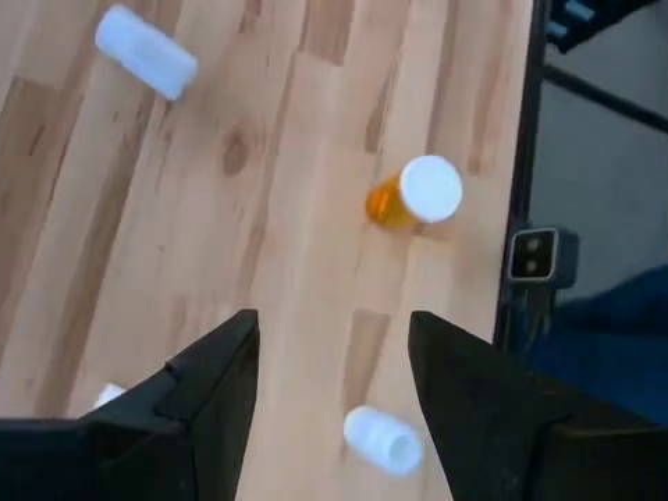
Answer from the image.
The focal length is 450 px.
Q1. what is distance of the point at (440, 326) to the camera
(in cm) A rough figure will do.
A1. 10cm.

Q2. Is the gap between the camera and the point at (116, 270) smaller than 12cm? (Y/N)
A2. N.

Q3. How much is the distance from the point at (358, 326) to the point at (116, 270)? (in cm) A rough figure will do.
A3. 18cm.

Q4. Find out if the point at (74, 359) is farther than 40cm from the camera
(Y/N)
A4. N.

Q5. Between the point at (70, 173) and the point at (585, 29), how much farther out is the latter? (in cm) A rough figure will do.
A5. 38cm.

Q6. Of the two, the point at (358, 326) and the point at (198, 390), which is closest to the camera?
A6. The point at (198, 390).

